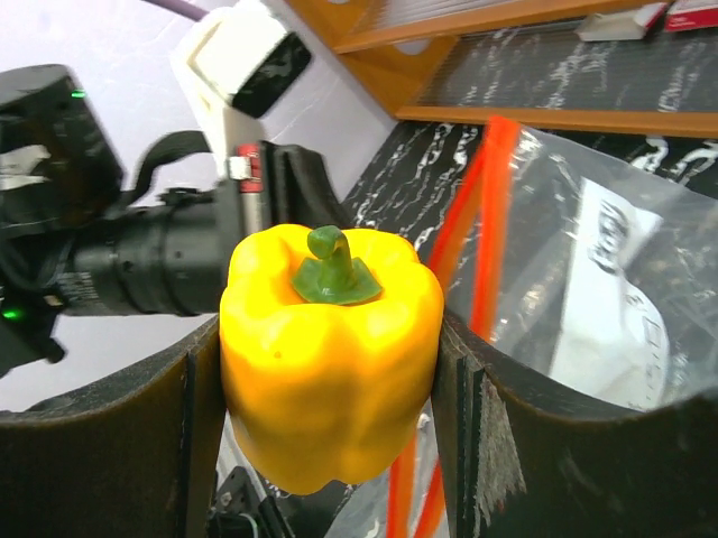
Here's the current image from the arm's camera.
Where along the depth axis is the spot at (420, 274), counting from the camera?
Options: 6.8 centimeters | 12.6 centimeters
12.6 centimeters

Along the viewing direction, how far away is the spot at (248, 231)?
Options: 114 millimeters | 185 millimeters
185 millimeters

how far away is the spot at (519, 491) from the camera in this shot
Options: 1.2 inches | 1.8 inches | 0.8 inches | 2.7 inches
2.7 inches

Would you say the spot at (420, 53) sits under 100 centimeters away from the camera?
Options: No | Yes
Yes

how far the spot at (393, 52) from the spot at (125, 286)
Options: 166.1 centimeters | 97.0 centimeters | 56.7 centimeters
56.7 centimeters

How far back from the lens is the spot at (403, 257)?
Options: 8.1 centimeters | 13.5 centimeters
13.5 centimeters

